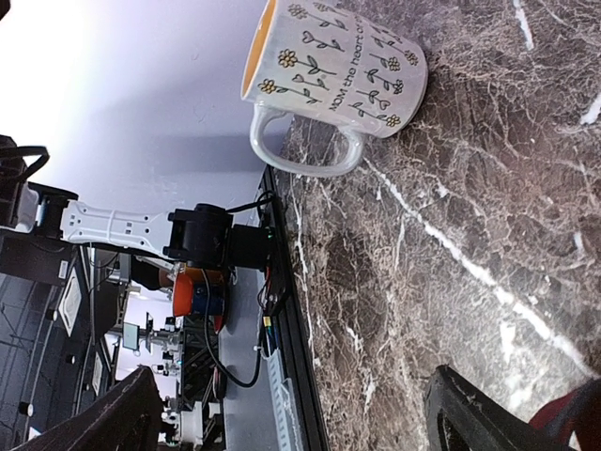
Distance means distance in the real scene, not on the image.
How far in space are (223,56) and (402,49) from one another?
37.6 cm

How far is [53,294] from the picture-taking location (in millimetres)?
4227

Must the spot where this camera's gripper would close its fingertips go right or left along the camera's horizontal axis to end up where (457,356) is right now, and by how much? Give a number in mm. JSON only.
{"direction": "right", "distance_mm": 89}

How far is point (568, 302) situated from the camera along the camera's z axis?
0.316ft

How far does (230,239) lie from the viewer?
447mm

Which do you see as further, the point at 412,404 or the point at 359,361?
the point at 359,361

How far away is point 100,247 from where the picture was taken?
1.486 ft

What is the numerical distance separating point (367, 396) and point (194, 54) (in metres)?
0.529

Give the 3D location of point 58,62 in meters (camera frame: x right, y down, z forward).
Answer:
(-0.412, -0.289, 0.415)

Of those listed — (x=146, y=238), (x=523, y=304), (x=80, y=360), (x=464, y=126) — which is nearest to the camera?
(x=523, y=304)

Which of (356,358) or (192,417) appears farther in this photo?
(192,417)

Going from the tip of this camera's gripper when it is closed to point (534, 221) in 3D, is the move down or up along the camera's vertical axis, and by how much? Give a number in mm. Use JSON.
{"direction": "up", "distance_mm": 54}

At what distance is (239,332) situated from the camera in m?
0.616

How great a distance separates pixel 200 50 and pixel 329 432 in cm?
55.1

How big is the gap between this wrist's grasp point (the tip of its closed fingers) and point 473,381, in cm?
10.5

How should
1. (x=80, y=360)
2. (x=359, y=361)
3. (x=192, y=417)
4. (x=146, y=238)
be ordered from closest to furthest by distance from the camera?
(x=359, y=361), (x=146, y=238), (x=192, y=417), (x=80, y=360)

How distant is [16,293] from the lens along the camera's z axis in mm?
3469

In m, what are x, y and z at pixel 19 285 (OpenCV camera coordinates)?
(-4.053, 0.878, 3.544)

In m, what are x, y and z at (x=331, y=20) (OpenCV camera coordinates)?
(0.025, -0.128, 0.171)

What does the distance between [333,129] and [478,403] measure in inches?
12.83

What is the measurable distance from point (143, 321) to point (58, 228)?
332.5 cm

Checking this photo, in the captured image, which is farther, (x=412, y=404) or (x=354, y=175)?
(x=354, y=175)

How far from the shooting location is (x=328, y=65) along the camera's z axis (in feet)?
0.584

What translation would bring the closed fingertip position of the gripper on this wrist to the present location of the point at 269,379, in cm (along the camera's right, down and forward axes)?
(-3.1, 15.9, 31.6)

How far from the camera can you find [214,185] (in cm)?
64.8

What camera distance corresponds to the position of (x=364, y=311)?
243mm

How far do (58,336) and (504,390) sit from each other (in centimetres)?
591.1
